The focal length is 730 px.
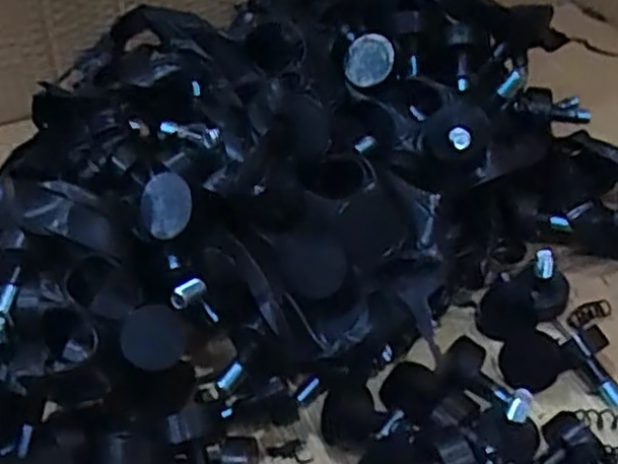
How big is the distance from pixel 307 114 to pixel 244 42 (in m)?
0.068

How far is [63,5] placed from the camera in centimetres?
43.6

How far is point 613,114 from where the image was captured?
0.466 m

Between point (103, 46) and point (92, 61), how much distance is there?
1.6cm

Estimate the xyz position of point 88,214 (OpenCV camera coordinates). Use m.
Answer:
(-0.082, -0.006, 0.268)

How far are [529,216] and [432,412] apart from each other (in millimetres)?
124

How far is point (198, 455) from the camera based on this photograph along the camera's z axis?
266mm

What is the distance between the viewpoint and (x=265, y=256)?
28.1 cm

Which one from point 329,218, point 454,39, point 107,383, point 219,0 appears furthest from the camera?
point 219,0

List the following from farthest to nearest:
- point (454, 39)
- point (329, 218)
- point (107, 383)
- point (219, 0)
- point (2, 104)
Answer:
point (219, 0), point (2, 104), point (454, 39), point (329, 218), point (107, 383)

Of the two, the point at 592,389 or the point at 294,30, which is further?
the point at 294,30

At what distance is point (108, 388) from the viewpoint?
257 mm

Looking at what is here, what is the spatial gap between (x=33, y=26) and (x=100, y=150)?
16.1 centimetres

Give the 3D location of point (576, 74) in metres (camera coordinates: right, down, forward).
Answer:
(0.176, -0.104, 0.487)

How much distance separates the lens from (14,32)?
1.393 feet

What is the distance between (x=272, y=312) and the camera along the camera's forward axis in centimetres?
26.9

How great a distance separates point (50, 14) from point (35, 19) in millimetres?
14

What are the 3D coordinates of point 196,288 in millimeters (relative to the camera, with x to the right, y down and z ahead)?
(-42, 21, 267)

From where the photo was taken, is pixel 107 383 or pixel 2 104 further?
pixel 2 104

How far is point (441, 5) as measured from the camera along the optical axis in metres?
0.349

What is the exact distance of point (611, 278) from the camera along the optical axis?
37.7 cm

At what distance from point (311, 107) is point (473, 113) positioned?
0.084 m

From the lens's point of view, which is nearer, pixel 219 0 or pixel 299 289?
pixel 299 289
